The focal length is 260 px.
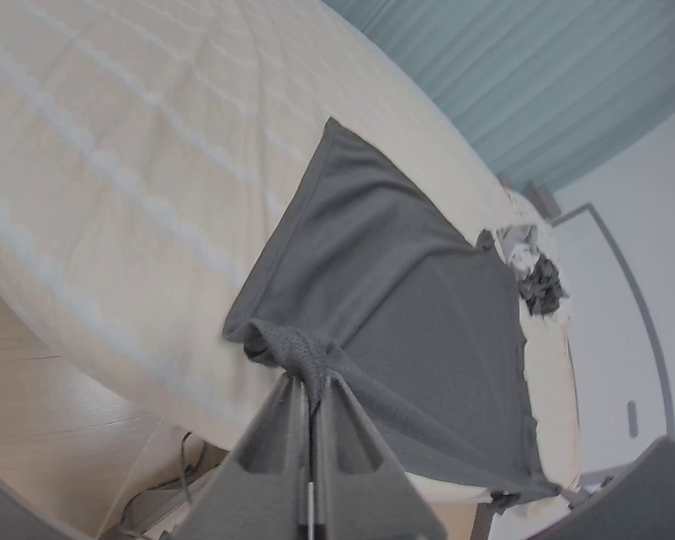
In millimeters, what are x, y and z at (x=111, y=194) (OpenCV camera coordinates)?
(-140, -44, 120)

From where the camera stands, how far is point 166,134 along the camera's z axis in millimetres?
158

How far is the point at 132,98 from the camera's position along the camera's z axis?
14.2cm

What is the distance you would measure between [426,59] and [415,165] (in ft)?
4.325

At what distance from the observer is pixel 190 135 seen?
0.572ft

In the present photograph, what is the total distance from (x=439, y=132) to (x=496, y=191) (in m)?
0.529

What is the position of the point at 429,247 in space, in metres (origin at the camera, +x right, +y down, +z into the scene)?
(0.129, -0.029, 0.351)

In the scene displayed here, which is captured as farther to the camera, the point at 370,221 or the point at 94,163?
the point at 370,221

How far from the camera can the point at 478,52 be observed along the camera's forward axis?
3.567 feet

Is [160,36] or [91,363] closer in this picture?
[91,363]

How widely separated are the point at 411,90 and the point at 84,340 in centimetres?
117.6

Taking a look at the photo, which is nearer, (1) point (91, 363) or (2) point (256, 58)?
(1) point (91, 363)

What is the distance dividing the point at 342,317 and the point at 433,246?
0.211 meters

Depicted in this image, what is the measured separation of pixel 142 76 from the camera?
15.3 centimetres

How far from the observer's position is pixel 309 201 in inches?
9.27

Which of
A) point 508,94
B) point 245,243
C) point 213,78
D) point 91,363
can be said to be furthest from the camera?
point 508,94

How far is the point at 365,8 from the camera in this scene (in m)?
1.031

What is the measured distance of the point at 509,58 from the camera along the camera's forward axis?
3.457 feet

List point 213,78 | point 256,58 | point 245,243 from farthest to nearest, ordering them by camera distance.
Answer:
point 256,58 > point 213,78 > point 245,243

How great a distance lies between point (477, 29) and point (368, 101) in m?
1.328

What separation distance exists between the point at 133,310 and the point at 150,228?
52 millimetres

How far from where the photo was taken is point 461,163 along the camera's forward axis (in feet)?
2.679

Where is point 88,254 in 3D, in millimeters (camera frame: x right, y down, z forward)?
(-139, -5, 105)
